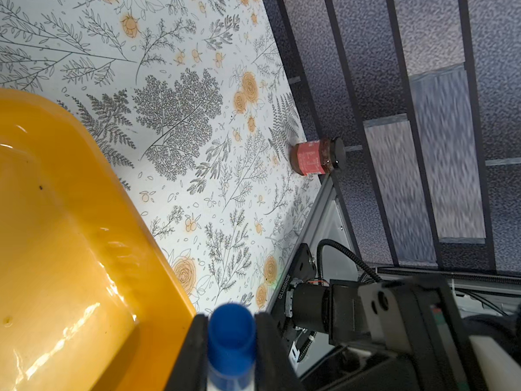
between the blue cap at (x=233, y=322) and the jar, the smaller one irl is the blue cap.
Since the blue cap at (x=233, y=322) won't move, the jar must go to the left in the image to meet it.
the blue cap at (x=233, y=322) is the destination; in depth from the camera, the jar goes closer
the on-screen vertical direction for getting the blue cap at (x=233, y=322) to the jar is up
